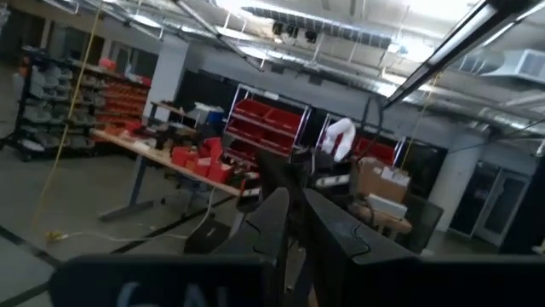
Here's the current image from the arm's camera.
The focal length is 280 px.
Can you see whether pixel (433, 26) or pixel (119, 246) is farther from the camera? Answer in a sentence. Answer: Pixel (433, 26) is the more distant one.
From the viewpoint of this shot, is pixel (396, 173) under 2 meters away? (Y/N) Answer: N
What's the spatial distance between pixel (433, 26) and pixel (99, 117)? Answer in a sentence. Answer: It comes to 4.72 meters.
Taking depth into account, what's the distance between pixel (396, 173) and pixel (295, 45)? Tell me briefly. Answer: ~2.91 meters
